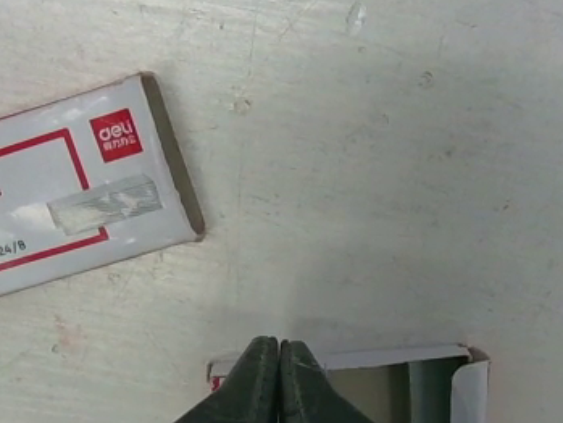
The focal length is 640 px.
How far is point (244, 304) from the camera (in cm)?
16.4
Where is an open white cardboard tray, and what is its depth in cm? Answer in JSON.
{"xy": [468, 407], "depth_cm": 16.7}
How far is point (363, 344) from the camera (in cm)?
16.7
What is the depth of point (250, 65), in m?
0.147
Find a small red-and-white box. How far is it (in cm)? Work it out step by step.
Position in the image: (42, 210)
Endpoints: (14, 114), (65, 275)
Apparent size = √((65 − 14)² + (275 − 114)²) = 169 px
True size ≈ 3.8 cm
Distance from the camera = focal length × true size ÷ apparent size = 640 × 3.8 ÷ 169 = 14.4 cm
